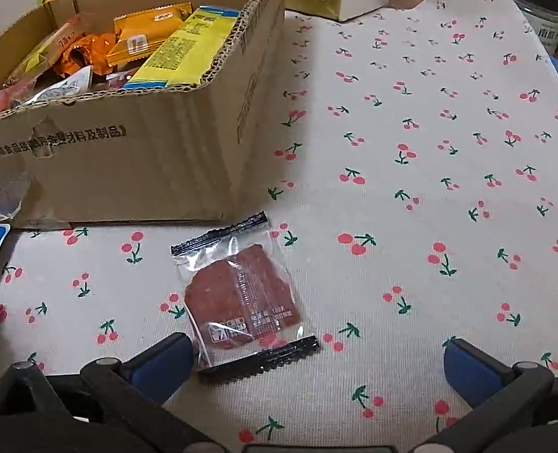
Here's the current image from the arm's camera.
**camera to pixel 360,413 distance pls
[m]**
0.130 m

**Which is farther from the spot the photo was taken from, pixel 226,351 or pixel 473,235?**
pixel 473,235

**Now determine: pixel 80,360 or pixel 293,42, which is farther from the camera?**
pixel 293,42

**From pixel 473,235, how far is pixel 293,42, in m?**
0.231 m

